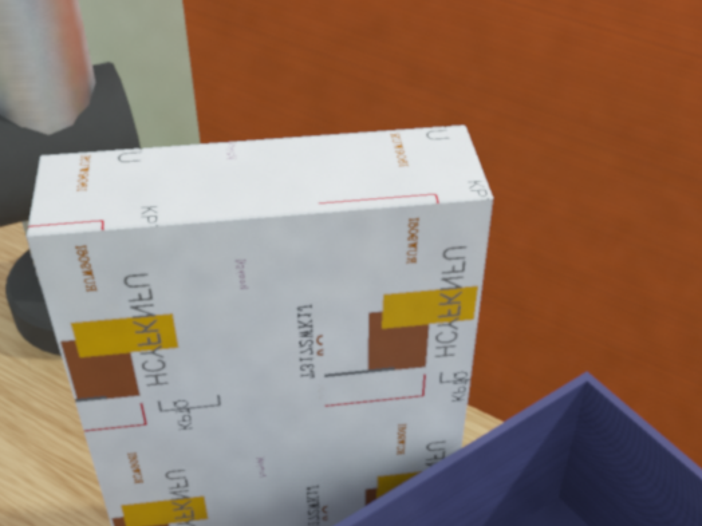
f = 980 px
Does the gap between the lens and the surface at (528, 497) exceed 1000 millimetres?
nope
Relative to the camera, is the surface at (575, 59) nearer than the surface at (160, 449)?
nope
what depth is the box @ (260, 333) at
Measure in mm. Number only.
460
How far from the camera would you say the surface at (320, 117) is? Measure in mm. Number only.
1089
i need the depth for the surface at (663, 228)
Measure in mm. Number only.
921
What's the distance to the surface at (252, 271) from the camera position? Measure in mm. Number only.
434
